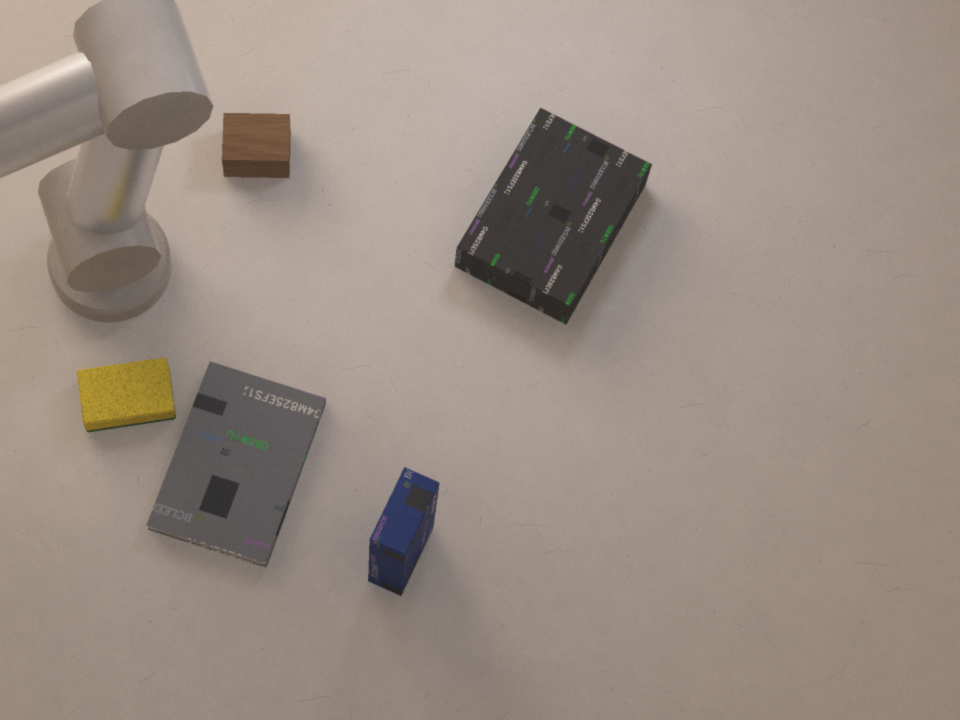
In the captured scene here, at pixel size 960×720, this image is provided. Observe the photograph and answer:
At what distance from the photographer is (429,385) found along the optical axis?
2426 millimetres

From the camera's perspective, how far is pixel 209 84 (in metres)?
2.545

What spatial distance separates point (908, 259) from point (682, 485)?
0.407m

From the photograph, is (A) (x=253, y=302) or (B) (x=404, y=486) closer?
(B) (x=404, y=486)

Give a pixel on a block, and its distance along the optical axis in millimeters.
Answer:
[256, 145], 2468 millimeters

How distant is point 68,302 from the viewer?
7.892 feet

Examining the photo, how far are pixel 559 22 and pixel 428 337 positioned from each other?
455mm

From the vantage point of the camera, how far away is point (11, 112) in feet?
6.690

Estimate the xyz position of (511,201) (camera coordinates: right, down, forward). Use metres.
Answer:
(0.037, -0.187, 2.449)

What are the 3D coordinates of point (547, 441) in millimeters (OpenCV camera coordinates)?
(78, 94, 2410)

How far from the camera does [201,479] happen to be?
7.713 feet

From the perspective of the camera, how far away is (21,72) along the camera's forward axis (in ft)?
8.319

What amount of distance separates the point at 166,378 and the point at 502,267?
40.8cm

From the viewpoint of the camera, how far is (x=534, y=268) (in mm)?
2420

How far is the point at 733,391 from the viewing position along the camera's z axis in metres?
2.445

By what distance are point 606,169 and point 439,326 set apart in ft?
0.895

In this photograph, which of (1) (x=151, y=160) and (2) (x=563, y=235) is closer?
(1) (x=151, y=160)

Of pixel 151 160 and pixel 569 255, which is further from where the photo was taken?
pixel 569 255

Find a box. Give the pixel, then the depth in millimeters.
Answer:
[552, 215], 2445 millimeters
